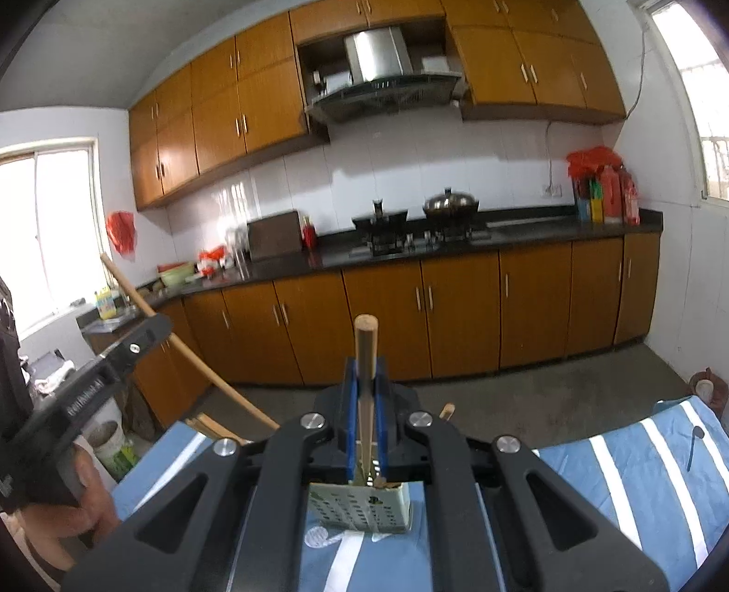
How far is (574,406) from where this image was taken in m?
1.046

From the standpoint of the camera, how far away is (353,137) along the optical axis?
1.658m

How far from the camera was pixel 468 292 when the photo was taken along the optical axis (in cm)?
130.0

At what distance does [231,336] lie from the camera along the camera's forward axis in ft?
5.363

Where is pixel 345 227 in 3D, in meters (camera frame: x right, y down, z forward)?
(-0.124, -0.459, 1.867)

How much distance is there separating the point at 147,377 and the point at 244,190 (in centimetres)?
147.1

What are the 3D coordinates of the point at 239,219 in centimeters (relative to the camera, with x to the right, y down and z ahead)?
(-96.5, -59.1, 198.3)

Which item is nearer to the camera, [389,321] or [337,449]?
[337,449]

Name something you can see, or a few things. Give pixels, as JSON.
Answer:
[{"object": "dark spoon", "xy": [698, 433]}]

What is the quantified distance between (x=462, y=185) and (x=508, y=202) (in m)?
0.331

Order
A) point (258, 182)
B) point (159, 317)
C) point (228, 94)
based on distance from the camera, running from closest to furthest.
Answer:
point (159, 317) → point (228, 94) → point (258, 182)

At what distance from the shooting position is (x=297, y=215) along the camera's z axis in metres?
1.860

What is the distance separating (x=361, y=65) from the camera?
1212 millimetres

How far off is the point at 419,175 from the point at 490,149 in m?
0.516

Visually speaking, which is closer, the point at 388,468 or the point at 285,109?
the point at 388,468

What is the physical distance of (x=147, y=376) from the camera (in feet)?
4.097

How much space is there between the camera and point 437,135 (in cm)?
156.1

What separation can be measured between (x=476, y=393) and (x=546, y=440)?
0.494 metres
